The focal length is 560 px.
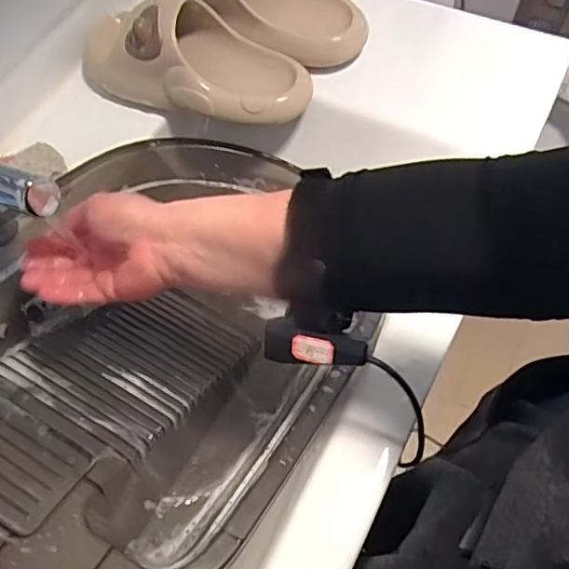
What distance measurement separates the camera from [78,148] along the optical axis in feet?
2.124

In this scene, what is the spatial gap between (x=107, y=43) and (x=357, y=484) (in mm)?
520

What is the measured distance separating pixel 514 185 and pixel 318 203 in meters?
0.110

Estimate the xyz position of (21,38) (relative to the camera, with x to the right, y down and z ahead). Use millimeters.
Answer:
(-322, -301, 696)

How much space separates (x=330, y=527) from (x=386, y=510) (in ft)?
0.156

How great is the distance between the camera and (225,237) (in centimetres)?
36.0

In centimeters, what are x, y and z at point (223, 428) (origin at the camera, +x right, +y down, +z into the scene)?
(-5.8, 13.5, 52.1)

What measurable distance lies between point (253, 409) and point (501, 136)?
50.2 cm

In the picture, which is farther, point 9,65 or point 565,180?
point 9,65

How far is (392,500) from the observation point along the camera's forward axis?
44.5 centimetres

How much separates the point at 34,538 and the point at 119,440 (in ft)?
0.288

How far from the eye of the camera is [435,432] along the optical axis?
1.367 meters

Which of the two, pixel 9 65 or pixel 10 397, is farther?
pixel 9 65

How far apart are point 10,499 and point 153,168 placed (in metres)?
0.371

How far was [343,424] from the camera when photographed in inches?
17.79

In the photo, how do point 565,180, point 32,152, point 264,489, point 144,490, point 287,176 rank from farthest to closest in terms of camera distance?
1. point 287,176
2. point 32,152
3. point 144,490
4. point 264,489
5. point 565,180

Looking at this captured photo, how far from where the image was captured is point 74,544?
13.05 inches

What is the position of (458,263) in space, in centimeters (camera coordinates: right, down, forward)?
(9.6, -1.2, 31.5)

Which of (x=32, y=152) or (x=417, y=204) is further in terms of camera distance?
(x=32, y=152)

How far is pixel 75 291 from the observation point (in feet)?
1.461

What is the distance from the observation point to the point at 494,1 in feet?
5.303

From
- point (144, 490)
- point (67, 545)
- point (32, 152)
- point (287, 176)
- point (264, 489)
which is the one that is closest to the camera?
point (67, 545)

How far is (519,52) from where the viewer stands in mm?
677
